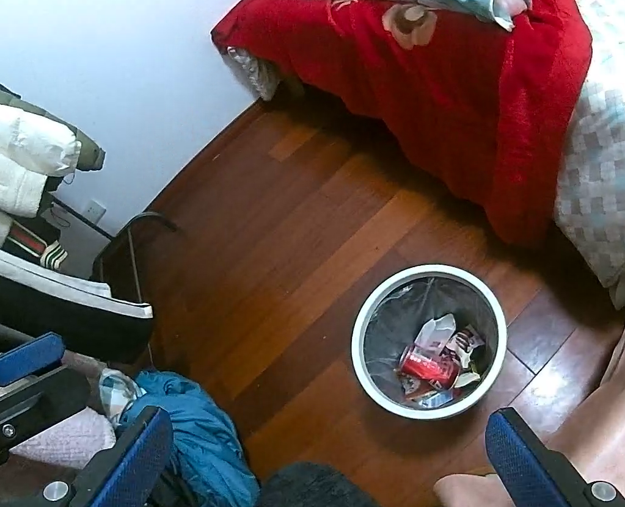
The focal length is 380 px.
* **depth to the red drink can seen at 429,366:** 0.65 metres
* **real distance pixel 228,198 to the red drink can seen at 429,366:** 1.03 metres
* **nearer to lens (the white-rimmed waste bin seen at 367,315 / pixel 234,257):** The white-rimmed waste bin seen at 367,315
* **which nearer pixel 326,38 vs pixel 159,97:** Pixel 326,38
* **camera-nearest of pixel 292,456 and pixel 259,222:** Pixel 292,456
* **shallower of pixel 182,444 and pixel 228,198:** Pixel 182,444
